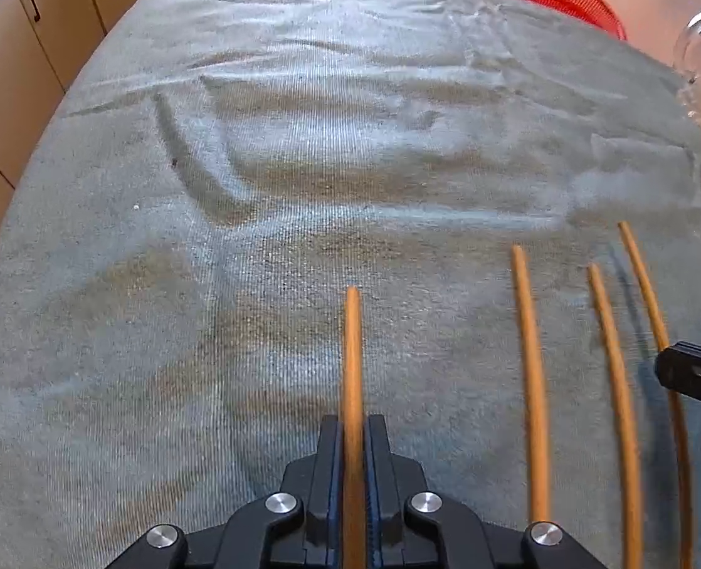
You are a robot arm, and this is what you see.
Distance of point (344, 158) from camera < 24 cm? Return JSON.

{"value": true}

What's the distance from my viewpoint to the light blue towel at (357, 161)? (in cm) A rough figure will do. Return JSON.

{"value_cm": 18}

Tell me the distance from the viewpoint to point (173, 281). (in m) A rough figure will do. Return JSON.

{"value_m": 0.14}

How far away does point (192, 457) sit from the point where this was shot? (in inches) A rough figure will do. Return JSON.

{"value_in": 5}

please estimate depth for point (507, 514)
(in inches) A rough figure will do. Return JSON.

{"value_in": 5}

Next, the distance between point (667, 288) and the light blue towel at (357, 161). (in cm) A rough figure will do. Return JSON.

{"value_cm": 19}

